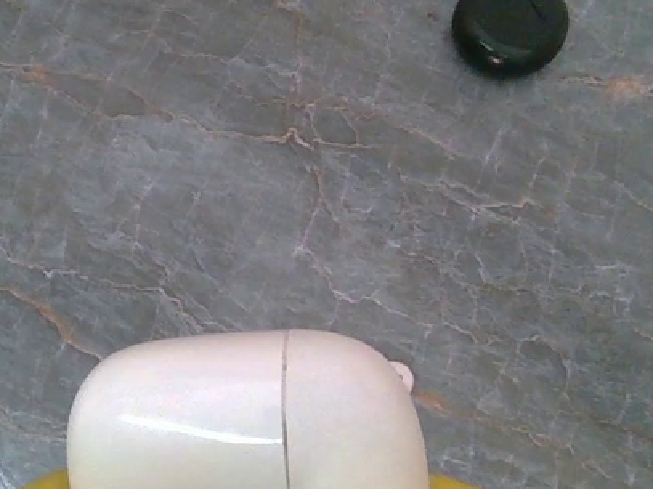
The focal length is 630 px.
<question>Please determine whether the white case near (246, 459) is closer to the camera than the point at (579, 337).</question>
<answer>Yep</answer>
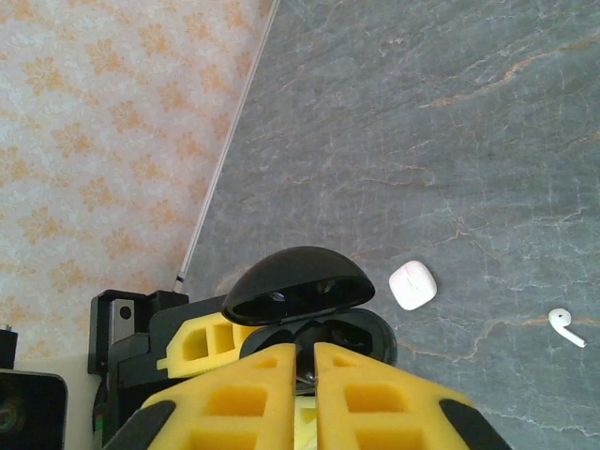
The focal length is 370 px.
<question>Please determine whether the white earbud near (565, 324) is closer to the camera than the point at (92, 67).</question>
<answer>Yep</answer>
